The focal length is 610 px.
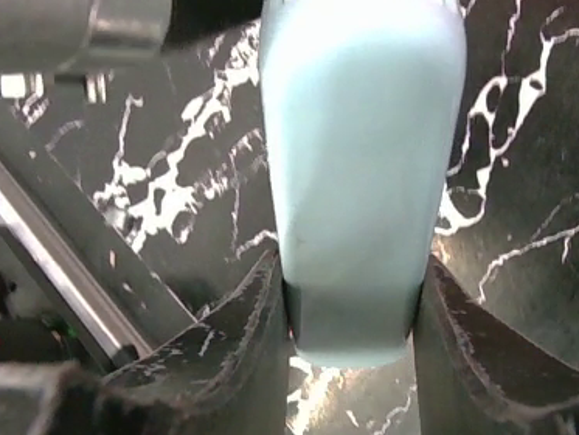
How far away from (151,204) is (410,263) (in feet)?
0.850

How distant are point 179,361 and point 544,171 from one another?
215mm

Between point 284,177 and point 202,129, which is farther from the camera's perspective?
point 202,129

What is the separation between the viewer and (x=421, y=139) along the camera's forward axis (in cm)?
9.8

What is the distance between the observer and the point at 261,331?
103 mm

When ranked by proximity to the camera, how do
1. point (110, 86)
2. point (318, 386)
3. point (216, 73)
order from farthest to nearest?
point (110, 86) → point (216, 73) → point (318, 386)

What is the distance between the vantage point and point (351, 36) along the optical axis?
0.285 ft

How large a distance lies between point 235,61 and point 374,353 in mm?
241

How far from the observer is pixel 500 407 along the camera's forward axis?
0.061 m

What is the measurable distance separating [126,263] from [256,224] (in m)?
0.088

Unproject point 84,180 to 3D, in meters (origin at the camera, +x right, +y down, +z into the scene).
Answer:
(-0.122, -0.022, 0.383)

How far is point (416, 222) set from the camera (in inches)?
4.41

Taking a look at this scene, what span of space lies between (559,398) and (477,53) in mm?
242

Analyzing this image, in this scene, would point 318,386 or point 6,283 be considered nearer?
point 318,386

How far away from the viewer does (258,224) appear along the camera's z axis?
0.322m

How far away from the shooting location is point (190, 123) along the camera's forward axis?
13.83 inches

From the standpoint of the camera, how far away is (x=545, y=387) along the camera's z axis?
68 mm

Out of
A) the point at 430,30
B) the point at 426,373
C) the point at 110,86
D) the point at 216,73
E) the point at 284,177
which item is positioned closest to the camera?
the point at 430,30

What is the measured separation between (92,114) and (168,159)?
6.8 cm

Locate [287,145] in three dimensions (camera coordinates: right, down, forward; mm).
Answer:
(0, -12, 101)

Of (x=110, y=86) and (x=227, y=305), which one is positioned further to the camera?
(x=110, y=86)

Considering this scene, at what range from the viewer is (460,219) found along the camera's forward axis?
272 millimetres

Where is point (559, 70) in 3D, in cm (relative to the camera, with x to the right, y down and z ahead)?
(12.1, -6.6, 25.8)
